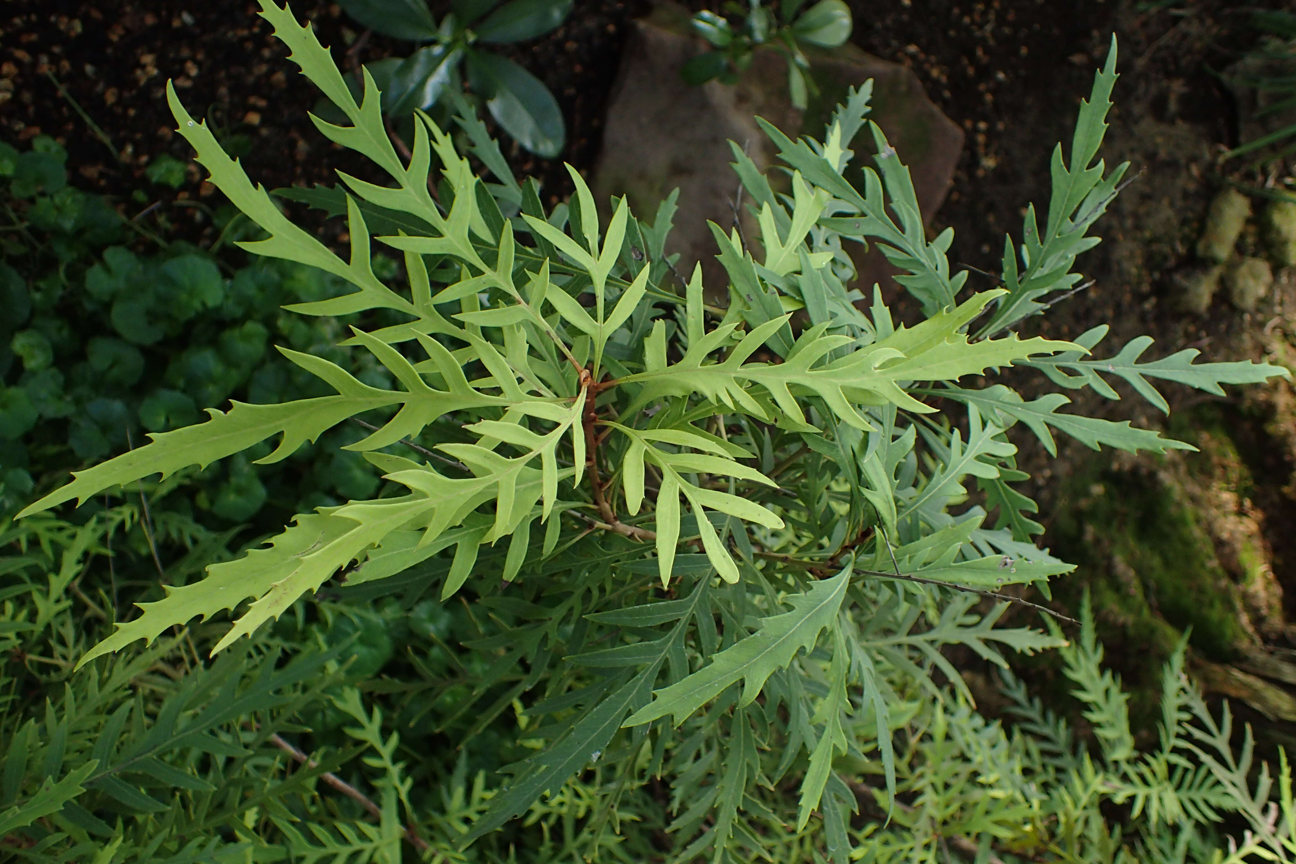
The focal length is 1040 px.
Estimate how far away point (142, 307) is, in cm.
77.9
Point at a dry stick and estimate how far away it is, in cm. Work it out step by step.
Location: (346, 789)
Endpoints: (270, 736), (428, 849)
Apparent span = √((428 - 270)² + (849 - 736)²) = 194 px
True span ≈ 12.1 cm
Distance = focal length · true span / apparent span = 1040 · 12.1 / 194 = 64.9 cm
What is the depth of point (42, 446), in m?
0.771
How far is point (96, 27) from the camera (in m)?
0.808
